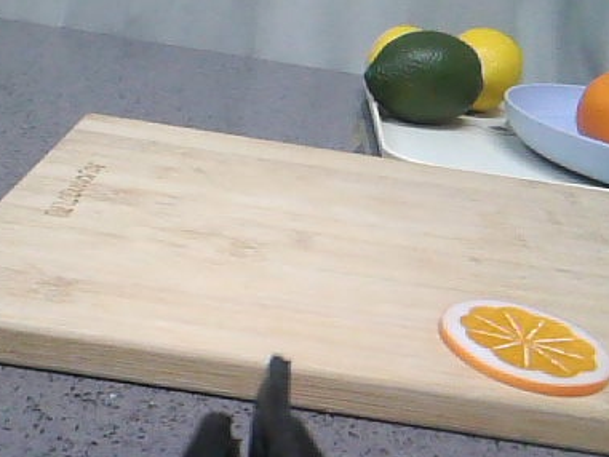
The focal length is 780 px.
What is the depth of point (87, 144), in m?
0.412
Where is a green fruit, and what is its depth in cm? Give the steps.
Position in the image: (422, 77)
Edges: (387, 45), (466, 110)
Span in pixels = √((466 - 387)² + (110 - 45)²) = 102 px
Real span ≈ 7.6 cm
Distance from the camera = focal length × real span / span in pixels = 780 × 7.6 / 102 = 58.1 cm
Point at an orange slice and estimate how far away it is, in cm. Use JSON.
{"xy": [521, 345], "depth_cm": 27.2}
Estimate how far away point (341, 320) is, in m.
0.280
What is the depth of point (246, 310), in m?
0.277
